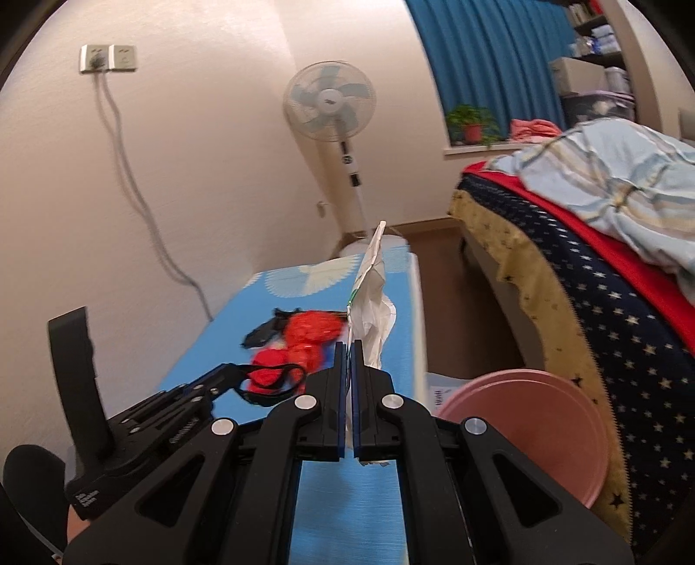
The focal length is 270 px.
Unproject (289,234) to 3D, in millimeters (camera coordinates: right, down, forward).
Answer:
(-228, -205, 1033)

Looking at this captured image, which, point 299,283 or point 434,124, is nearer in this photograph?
point 299,283

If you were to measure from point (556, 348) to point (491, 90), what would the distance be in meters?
2.193

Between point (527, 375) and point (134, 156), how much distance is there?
780 mm

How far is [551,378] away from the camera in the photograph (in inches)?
10.46

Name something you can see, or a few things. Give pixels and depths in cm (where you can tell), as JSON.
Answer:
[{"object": "bed", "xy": [608, 313]}, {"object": "pink bin", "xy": [534, 430], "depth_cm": 29.3}]

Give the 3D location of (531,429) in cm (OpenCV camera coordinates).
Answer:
(28.8, 22.4, 29.8)

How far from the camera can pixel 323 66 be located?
932mm

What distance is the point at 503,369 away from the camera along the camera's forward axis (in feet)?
2.050

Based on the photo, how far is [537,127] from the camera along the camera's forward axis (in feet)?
3.786

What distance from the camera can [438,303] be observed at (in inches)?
39.18

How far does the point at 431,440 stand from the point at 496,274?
28.82 inches

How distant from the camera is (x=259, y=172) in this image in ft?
2.773

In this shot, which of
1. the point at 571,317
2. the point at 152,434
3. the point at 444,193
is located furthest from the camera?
the point at 444,193

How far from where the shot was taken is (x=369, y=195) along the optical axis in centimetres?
155.2

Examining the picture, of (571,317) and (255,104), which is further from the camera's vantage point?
(255,104)

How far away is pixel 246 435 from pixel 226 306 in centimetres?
61.8

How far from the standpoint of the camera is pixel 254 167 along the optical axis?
2.673ft
